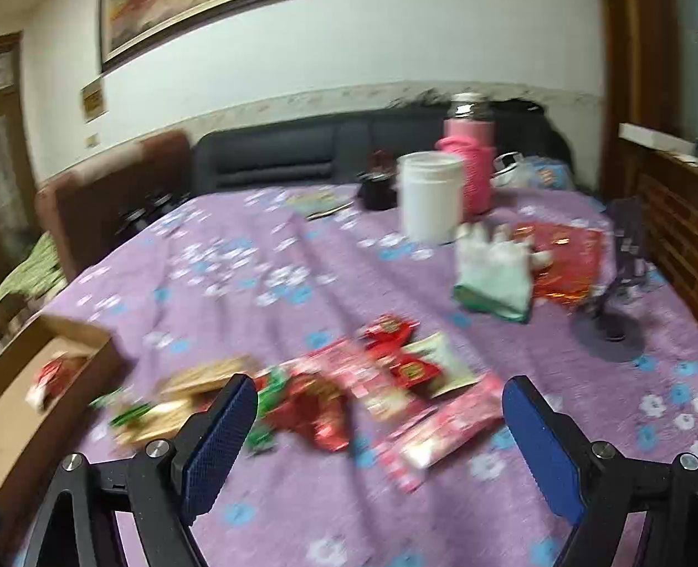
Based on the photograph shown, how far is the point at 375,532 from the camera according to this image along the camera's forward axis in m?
0.150

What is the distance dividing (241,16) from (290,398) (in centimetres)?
198.5

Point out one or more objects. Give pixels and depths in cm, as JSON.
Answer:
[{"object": "red bag", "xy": [568, 262], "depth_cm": 31.6}, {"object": "white-green glove", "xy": [496, 273], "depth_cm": 31.2}, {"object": "small stand", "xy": [612, 328], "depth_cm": 24.4}]

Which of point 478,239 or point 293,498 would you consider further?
point 478,239

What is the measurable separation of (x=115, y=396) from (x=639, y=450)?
42.9 centimetres

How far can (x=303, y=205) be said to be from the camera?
1.968ft

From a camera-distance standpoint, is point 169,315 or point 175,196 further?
point 175,196

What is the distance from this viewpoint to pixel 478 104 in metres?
0.421

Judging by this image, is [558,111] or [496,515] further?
[558,111]

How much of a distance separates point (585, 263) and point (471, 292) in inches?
5.83

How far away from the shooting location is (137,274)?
0.454 meters

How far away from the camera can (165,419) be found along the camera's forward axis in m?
0.218

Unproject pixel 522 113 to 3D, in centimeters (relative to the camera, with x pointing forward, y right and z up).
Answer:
(124.1, 75.7, 76.7)

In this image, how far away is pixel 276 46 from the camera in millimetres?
1434

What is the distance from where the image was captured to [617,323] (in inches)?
9.77

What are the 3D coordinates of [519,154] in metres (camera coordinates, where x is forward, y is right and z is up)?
(1.258, 0.723, 0.563)

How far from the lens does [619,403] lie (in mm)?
182

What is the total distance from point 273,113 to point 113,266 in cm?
144.1
